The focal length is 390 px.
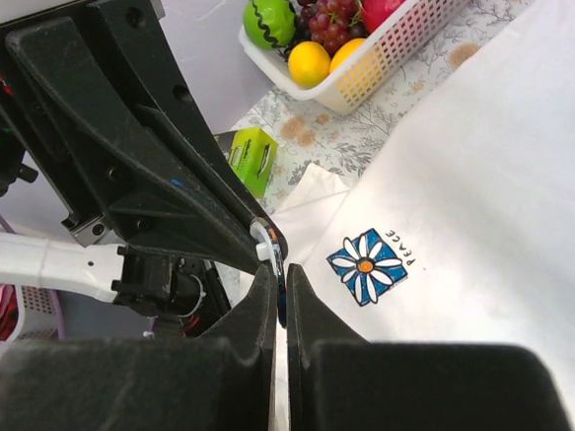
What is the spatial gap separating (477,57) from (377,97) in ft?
0.441

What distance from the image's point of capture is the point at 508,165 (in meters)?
0.414

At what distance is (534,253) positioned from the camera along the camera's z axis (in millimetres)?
369

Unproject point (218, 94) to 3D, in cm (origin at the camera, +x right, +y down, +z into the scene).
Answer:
(-13.1, -23.0, 73.9)

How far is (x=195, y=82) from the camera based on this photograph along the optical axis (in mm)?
707

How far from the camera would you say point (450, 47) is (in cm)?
51.9

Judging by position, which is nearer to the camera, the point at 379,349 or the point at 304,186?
the point at 379,349

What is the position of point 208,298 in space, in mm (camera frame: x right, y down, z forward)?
(-118, 124, 578)

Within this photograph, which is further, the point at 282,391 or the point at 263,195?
the point at 263,195

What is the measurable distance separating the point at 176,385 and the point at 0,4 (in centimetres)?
16.7

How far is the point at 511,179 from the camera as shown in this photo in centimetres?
40.7

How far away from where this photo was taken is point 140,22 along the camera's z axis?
155 mm

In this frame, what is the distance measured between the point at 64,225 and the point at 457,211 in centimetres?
38.0

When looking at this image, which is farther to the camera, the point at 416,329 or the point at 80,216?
the point at 416,329

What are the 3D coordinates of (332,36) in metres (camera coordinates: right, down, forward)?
(0.064, -0.251, 0.548)

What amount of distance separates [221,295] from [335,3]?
1.448ft

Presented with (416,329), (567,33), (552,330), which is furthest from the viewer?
(567,33)

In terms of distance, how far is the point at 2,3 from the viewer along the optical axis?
13.8 centimetres

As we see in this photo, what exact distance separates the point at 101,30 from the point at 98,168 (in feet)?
0.180

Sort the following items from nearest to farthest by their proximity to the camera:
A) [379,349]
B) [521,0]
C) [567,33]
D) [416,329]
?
1. [379,349]
2. [416,329]
3. [567,33]
4. [521,0]

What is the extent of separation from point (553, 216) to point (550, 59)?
19.2 centimetres

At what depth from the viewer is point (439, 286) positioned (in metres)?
0.407

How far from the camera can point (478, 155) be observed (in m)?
0.435
